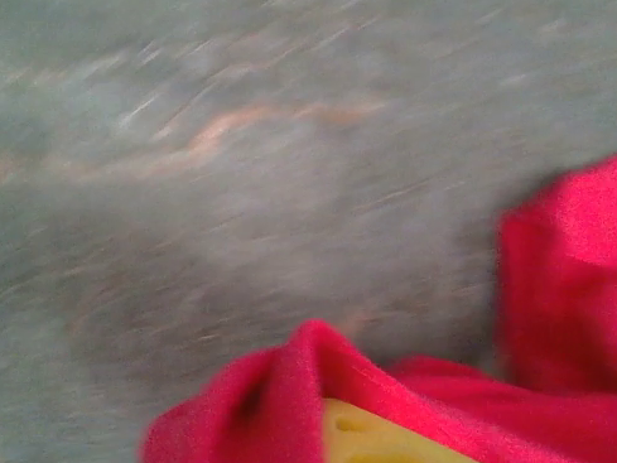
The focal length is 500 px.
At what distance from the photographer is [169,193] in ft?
0.618

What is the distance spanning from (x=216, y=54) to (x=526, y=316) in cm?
23.5

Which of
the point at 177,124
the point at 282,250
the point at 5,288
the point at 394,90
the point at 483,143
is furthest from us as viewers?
the point at 483,143

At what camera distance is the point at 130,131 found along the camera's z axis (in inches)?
7.02

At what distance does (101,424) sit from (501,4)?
279 mm

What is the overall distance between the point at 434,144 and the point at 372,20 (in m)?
0.069

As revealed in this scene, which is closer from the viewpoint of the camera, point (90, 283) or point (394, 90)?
point (90, 283)

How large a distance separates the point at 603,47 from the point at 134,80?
29.7 cm

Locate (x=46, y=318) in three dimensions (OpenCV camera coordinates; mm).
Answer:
(-92, 31, 172)

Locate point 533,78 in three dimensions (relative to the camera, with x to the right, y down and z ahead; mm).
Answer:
(130, -88, 289)

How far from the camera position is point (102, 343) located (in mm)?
183

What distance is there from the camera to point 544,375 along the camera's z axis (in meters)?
0.301

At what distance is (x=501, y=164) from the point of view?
0.936 ft

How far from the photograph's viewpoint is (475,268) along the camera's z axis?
11.24 inches

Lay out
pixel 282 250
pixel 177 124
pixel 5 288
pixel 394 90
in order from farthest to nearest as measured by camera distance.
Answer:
pixel 394 90 > pixel 282 250 > pixel 177 124 > pixel 5 288

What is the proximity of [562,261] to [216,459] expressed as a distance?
0.928 feet

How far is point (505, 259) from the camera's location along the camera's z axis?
0.981 feet

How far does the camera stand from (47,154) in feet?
0.542

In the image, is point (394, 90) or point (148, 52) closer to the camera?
point (148, 52)

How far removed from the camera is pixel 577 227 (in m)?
0.309

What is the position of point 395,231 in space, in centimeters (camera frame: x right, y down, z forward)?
(4.4, 0.0, 25.0)

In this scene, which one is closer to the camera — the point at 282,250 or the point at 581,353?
the point at 282,250

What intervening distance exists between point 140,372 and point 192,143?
92 mm
